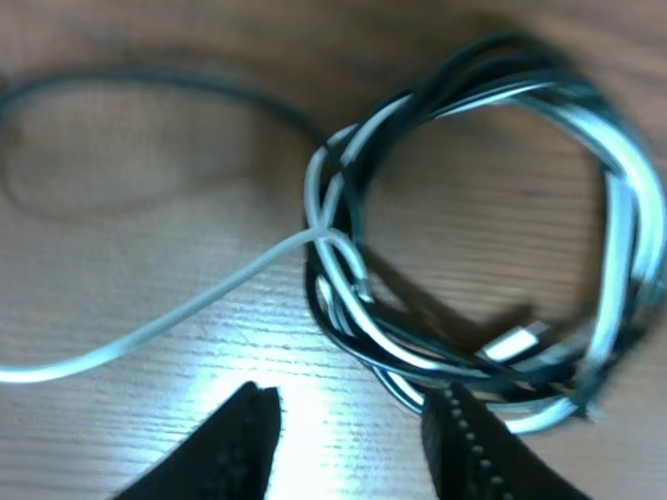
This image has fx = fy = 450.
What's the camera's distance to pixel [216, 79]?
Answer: 14.1 centimetres
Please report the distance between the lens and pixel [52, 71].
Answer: 13.7 centimetres
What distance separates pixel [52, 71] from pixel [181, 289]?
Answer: 7.6 centimetres
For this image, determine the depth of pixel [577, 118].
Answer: 14.7 centimetres
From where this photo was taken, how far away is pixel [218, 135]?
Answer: 14.4 centimetres
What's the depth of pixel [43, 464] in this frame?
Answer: 16.0 centimetres
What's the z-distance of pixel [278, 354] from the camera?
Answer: 16.0 centimetres
